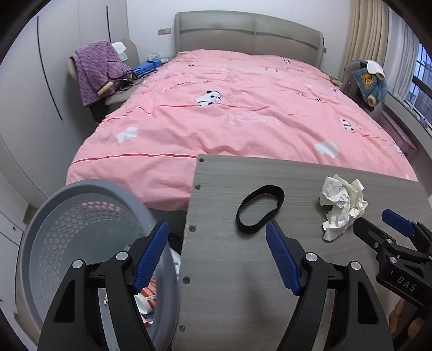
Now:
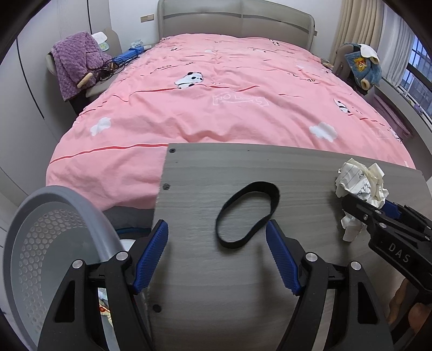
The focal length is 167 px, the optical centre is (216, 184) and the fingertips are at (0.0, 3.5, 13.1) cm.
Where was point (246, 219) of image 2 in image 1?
[258, 213]
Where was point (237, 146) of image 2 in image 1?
[252, 159]
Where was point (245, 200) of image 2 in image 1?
[257, 200]
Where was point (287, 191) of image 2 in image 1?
[291, 195]
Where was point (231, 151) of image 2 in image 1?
[247, 162]
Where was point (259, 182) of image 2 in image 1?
[269, 185]
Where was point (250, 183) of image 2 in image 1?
[262, 186]
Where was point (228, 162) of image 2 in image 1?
[245, 171]
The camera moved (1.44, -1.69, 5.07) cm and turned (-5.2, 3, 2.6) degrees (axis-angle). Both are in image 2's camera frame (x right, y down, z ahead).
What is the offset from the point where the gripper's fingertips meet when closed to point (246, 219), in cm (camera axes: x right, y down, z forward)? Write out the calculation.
Match in image 1: (258, 213)
Lens distortion: small
With the camera's turn undone = (258, 213) rotated by (5.2, -3, -2.6) degrees = (249, 196)
Shift in y = 196 - 219 = -23 px
Pixels from centre = 196 - 184 = 12 px
Depth = (focal length * move down - pixels from centre * move ahead) / shift = (167 * (-1.69) - 12 * 5.07) / (-23) = (-282.23 - 60.84) / (-23) = -343.07 / (-23) = 14.9 cm
Right of the camera = (x - centre x) * depth / focal length = (246 - 216) * 14.9 / 167 = 2.7 cm
Down from the camera = (y - centre y) * depth / focal length = (219 - 184) * 14.9 / 167 = 3.1 cm
From the fingertips = (right, down, depth) - fingertips = (2.7, 3.1, 14.9) - (0.0, 3.5, 13.1) = (2.7, -0.4, 1.8) cm
If I closed now, would that point be between the fingertips? no
